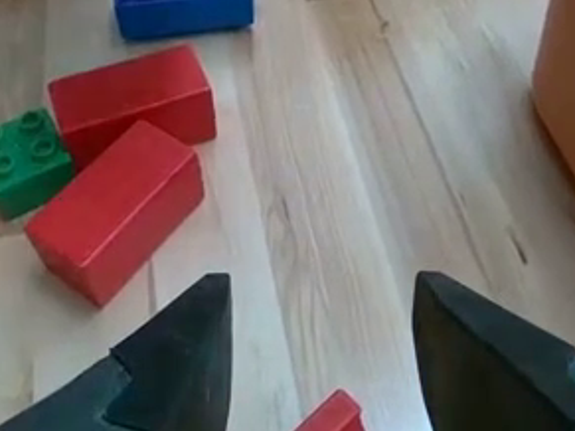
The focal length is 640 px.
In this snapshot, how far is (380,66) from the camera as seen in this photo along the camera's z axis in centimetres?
29.9

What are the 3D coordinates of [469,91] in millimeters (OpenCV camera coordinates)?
(82, -56, 291)

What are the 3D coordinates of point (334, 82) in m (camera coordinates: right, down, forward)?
(0.021, -0.061, 0.293)

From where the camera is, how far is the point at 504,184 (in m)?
0.263

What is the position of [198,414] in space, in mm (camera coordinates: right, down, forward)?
(-11, 24, 77)

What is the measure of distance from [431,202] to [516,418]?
0.192 meters

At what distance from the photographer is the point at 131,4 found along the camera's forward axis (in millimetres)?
287

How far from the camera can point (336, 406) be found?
0.183 m

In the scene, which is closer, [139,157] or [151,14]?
[139,157]

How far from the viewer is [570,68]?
0.238 metres

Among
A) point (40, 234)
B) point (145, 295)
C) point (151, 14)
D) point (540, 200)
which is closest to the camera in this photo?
point (40, 234)

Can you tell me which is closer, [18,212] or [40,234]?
[40,234]

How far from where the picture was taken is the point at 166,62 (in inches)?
10.11

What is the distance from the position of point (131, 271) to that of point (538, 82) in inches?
7.18

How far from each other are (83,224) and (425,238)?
12.7 cm

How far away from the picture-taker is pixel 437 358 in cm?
9.2

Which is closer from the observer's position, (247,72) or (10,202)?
(10,202)

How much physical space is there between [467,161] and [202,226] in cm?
11.3

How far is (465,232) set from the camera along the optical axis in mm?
250

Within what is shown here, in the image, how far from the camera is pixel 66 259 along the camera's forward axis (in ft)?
0.682

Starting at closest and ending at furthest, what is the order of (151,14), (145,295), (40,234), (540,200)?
(40,234), (145,295), (540,200), (151,14)

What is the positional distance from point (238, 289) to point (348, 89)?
111 mm
